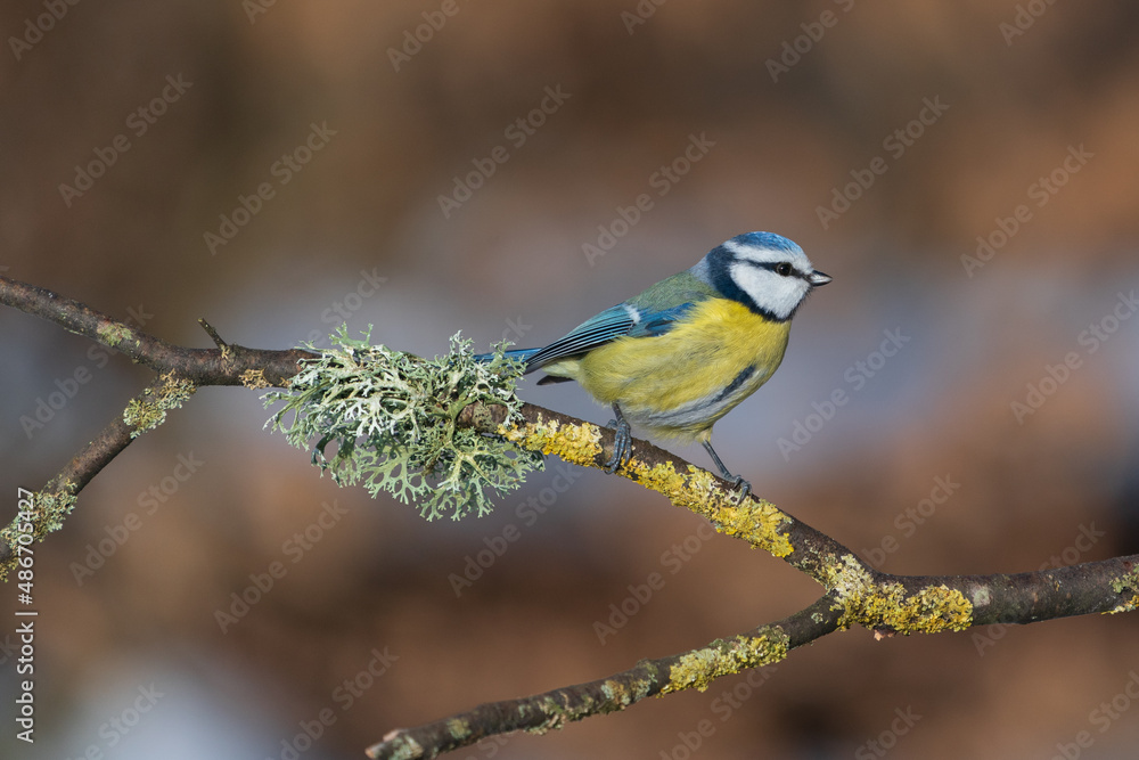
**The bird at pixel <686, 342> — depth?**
362 millimetres

